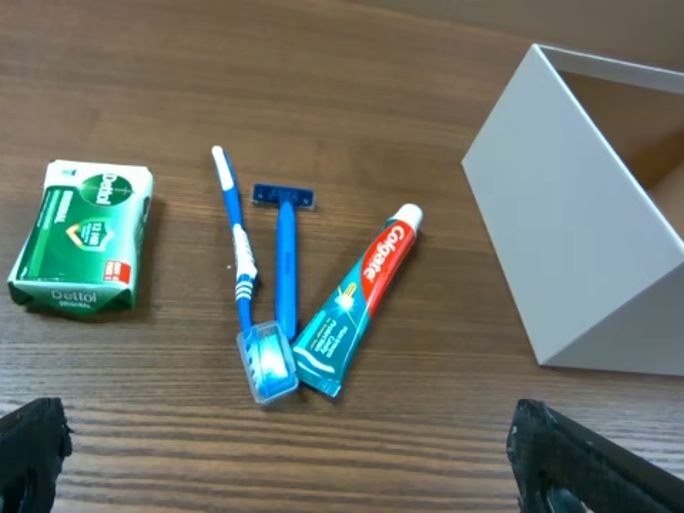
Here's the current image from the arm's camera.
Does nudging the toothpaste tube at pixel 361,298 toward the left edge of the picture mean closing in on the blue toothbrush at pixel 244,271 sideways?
yes
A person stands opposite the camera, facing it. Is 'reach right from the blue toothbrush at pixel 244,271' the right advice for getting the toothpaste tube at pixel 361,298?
no
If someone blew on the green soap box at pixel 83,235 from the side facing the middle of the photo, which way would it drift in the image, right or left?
left
